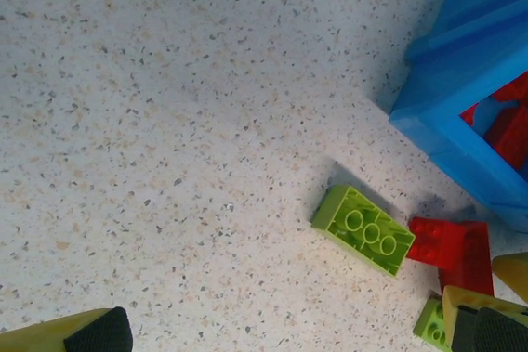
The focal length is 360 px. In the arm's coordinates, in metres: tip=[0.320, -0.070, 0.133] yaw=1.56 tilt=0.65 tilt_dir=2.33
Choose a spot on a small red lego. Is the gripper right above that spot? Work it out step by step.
Small red lego: at (513, 136)
Going straight down, the gripper lands at: (198, 250)
Error right in the picture ≈ 0.240 m
Error up in the picture ≈ 0.075 m
Picture right, in the arm's axes = (cos(yaw), sin(yaw)) = (cos(1.56), sin(1.56)) = (0.011, 1.000)
Picture up, in the arm's axes = (-sin(yaw), cos(yaw)) = (-1.000, 0.011)
Move = error right × picture right + error up × picture up = 0.240 × (0.011, 1.000) + 0.075 × (-1.000, 0.011) = (-0.072, 0.241) m
New position = tip + move = (0.320, -0.070) + (-0.072, 0.241) = (0.248, 0.171) m
Length of the move = √((-0.072)² + 0.241²) = 0.252 m
Lined up (within 0.02 m)? 0.252 ≥ 0.02, so no
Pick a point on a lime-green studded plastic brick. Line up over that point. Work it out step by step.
Lime-green studded plastic brick: at (348, 217)
Going straight down, the gripper lands at: (198, 250)
Error right in the picture ≈ 0.090 m
Error up in the picture ≈ 0.016 m
Picture right, in the arm's axes = (cos(yaw), sin(yaw)) = (cos(1.56), sin(1.56)) = (0.011, 1.000)
Picture up, in the arm's axes = (-sin(yaw), cos(yaw)) = (-1.000, 0.011)
Move = error right × picture right + error up × picture up = 0.090 × (0.011, 1.000) + 0.016 × (-1.000, 0.011) = (-0.015, 0.090) m
New position = tip + move = (0.320, -0.070) + (-0.015, 0.090) = (0.305, 0.020) m
Length of the move = √((-0.015)² + 0.090²) = 0.091 m
Lined up already (within 0.02 m)? 0.091 ≥ 0.02, so no
